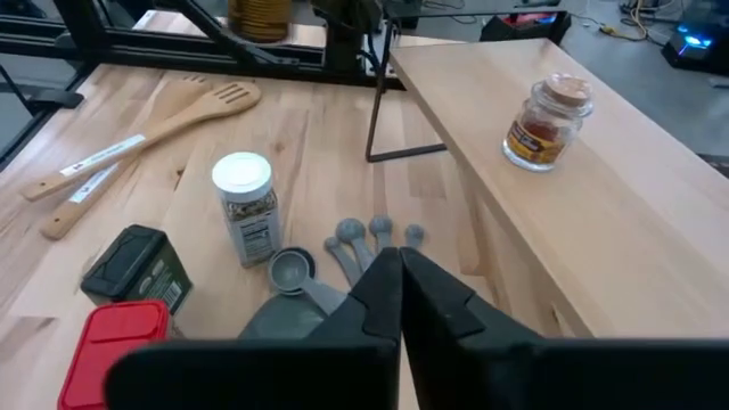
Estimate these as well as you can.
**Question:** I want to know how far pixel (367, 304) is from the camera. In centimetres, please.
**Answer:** 6.9cm.

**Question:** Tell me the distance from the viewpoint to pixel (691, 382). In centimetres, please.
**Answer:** 3.5cm.

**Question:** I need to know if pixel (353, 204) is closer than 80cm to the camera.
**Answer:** Yes.

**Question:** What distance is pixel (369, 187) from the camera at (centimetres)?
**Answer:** 43.7cm.

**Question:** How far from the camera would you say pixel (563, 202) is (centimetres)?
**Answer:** 24.7cm.

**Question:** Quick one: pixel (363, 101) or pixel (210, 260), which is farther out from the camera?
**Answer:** Pixel (363, 101).

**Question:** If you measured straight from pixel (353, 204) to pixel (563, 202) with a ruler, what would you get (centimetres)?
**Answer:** 22.4cm.

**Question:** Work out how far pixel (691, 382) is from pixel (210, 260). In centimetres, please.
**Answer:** 36.9cm.

